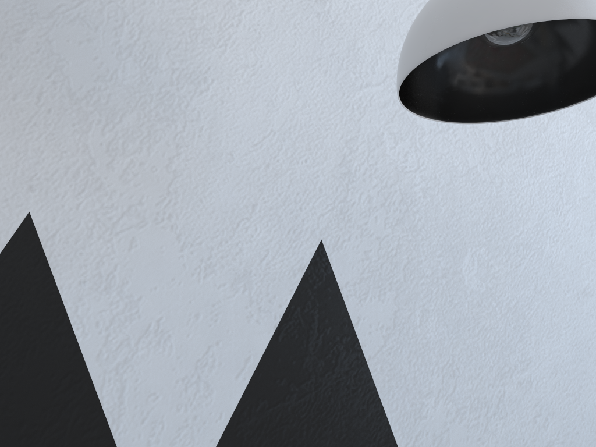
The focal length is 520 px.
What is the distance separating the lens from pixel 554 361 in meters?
0.72

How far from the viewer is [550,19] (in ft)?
1.16

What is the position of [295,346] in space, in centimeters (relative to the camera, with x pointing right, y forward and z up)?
(0, 60, -14)

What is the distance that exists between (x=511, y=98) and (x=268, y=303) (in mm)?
346

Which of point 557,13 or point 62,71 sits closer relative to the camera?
point 557,13

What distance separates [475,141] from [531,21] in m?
0.38

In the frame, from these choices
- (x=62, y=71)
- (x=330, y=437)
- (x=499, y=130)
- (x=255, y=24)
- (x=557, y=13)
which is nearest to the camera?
(x=557, y=13)

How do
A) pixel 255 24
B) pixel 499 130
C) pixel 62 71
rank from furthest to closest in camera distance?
pixel 499 130 → pixel 255 24 → pixel 62 71

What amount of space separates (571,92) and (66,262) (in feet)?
1.75

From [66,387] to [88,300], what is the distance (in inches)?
3.4

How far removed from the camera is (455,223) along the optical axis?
69 centimetres

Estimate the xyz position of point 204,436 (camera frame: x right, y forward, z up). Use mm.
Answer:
(-99, 549, -223)

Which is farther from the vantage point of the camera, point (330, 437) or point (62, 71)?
point (330, 437)

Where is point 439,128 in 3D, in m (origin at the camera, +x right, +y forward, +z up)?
(0.19, 0.71, 0.14)

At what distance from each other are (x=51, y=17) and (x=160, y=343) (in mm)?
371

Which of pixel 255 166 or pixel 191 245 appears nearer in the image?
pixel 191 245

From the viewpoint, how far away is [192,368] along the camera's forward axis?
1.82ft

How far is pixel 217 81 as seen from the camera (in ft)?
2.01

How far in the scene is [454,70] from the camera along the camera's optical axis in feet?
1.77

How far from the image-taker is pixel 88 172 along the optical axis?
55 cm

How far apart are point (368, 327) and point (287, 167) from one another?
0.22m

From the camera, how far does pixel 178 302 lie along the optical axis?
0.56 m

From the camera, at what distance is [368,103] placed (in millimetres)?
677
